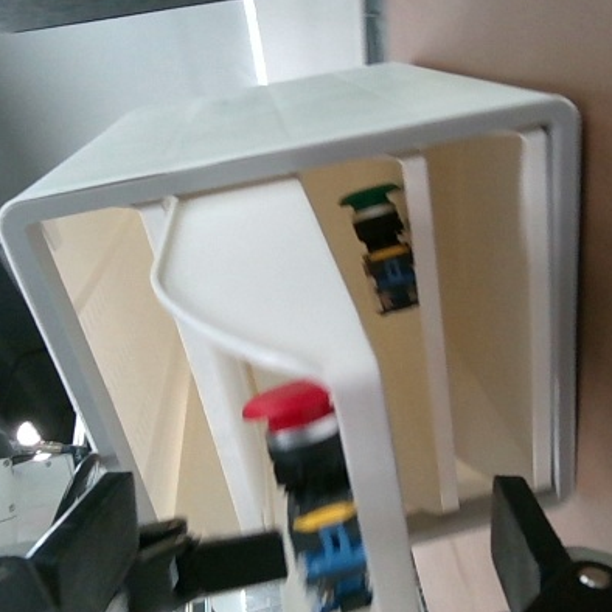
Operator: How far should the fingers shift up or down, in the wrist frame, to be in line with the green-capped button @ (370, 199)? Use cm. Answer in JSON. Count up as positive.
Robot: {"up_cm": 9.3}
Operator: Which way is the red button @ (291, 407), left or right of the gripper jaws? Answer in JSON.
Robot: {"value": "left"}
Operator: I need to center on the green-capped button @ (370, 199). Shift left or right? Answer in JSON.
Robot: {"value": "right"}
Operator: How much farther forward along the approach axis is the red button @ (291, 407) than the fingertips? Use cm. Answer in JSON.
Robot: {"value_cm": 4.3}
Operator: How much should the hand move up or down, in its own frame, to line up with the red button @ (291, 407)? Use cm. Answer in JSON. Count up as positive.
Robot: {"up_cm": 1.5}
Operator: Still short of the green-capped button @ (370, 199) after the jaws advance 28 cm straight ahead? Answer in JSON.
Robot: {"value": false}
